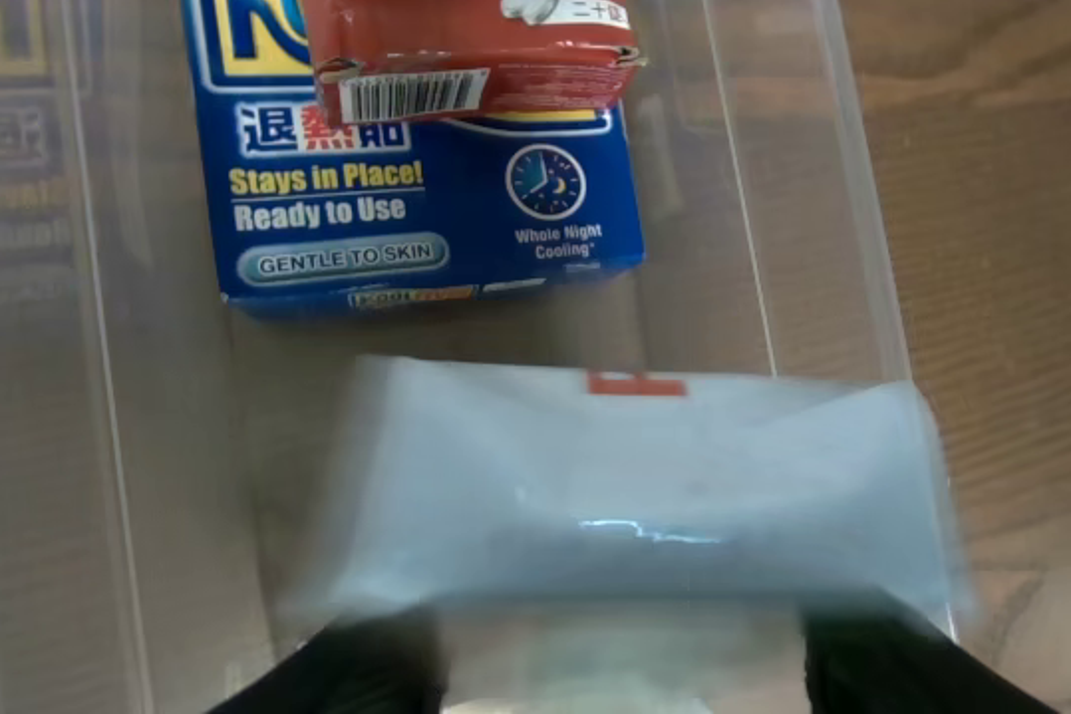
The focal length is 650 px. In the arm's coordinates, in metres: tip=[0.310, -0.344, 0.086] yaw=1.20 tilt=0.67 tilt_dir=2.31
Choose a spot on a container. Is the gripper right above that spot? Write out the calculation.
Container: pixel (153, 398)
Going straight down, the gripper lands at: (499, 518)
Gap right in the image ≈ -0.089 m
Gap up in the image ≈ 0.032 m
Image right, in the arm's axes = (cos(yaw), sin(yaw)) = (cos(1.20), sin(1.20)) = (0.362, 0.932)
Image up, in the arm's axes = (-sin(yaw), cos(yaw)) = (-0.932, 0.362)
Move = gap right × image right + gap up × image up = -0.089 × (0.362, 0.932) + 0.032 × (-0.932, 0.362) = (-0.062, -0.071) m
Target = tip + move = (0.310, -0.344) + (-0.062, -0.071) = (0.248, -0.415) m
Length of the move = √((-0.062)² + (-0.071)²) = 0.094 m
Lined up (within 0.02 m)? 0.094 ≥ 0.02, so no
